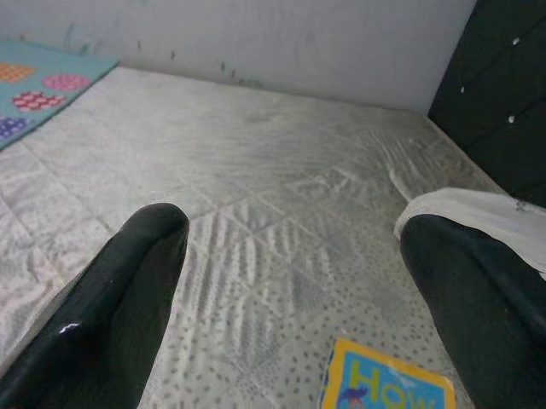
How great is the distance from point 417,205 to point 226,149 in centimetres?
50.0

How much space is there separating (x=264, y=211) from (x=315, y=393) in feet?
1.233

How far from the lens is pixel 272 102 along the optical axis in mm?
1269

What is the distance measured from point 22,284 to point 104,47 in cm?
108.9

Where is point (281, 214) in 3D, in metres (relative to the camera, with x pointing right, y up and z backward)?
(0.012, -0.025, -0.737)

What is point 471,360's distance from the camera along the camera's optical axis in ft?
0.244

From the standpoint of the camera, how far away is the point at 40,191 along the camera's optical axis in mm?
669

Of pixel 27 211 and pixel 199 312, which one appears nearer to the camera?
pixel 199 312

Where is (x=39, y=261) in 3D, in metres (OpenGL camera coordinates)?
(-0.372, -0.093, -0.539)

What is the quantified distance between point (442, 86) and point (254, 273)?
1181 mm

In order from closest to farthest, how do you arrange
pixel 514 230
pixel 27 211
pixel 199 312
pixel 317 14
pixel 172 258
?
1. pixel 172 258
2. pixel 199 312
3. pixel 514 230
4. pixel 27 211
5. pixel 317 14

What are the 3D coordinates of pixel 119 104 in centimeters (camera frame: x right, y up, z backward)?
(-47.0, 29.7, -103.5)

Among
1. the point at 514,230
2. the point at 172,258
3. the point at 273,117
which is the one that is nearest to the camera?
the point at 172,258

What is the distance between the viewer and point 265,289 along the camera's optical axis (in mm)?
566

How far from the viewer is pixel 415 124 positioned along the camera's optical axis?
4.326 ft

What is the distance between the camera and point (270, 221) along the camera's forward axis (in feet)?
2.336

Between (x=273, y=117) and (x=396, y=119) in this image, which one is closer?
(x=273, y=117)

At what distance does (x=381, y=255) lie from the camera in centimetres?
68.8

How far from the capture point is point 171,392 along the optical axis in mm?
414

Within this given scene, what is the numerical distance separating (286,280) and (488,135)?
2.945 feet

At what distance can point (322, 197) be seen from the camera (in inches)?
32.24

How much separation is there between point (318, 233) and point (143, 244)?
645 mm

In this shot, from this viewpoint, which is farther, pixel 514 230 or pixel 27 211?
pixel 27 211
